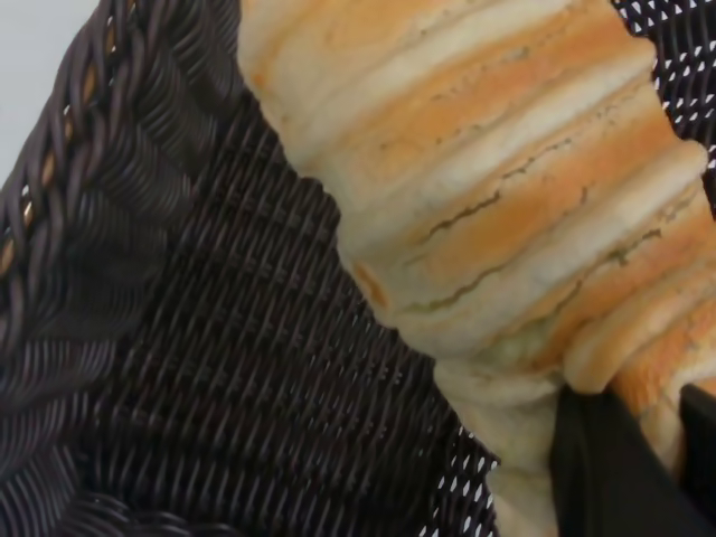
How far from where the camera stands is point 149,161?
0.237 meters

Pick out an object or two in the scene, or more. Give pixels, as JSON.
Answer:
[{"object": "bread", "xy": [502, 191]}]

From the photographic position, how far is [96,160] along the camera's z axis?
217 mm

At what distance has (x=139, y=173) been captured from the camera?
23.3 centimetres

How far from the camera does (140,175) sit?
23.4 centimetres

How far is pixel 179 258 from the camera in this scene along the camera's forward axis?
0.264 m

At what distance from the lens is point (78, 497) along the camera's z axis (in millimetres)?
254

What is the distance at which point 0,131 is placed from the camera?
24.7 centimetres

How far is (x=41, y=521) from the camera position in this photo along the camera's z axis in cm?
24.7
